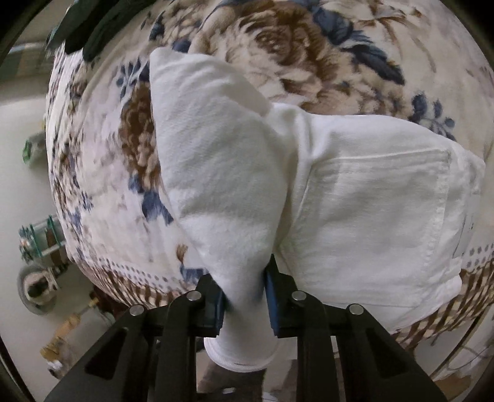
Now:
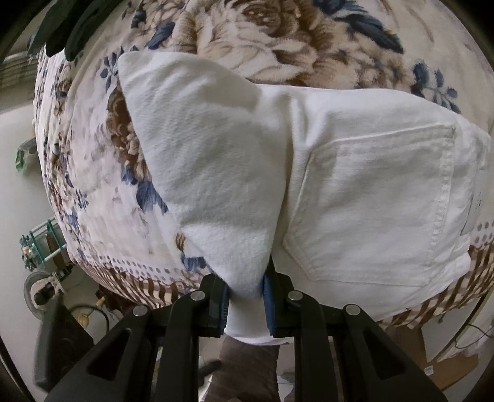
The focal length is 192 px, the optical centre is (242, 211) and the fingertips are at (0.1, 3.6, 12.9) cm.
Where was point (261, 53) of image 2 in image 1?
[270, 81]
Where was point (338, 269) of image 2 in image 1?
[332, 287]
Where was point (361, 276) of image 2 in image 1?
[355, 295]
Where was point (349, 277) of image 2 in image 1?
[343, 296]
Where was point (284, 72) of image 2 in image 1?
[290, 100]
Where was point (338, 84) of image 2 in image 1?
[339, 115]
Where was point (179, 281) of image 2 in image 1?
[176, 290]
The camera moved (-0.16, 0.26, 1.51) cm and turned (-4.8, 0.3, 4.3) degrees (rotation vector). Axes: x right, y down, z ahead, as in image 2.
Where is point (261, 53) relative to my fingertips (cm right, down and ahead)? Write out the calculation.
Same point in image 1: (270, 81)
Lens distortion: too large to triangulate
Depth ~ 14.6 cm
Right of the camera ~ 1.9 cm
Down from the camera ~ -16.2 cm
Offset = (right, down, depth) - fingertips = (1.9, -16.2, 14.6) - (0.1, 3.6, 12.9) = (1.8, -19.8, 1.7) cm
Between the fingers? no
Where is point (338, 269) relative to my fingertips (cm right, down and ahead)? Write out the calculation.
Same point in image 1: (332, 287)
Lens distortion: too large to triangulate
Depth ~ 15.9 cm
Right of the camera ~ 9.0 cm
Down from the camera ~ 5.4 cm
Offset = (right, down, depth) - fingertips = (9.0, 5.4, 15.9) - (0.1, 3.6, 12.9) = (8.9, 1.8, 3.0) cm
Between the fingers? no
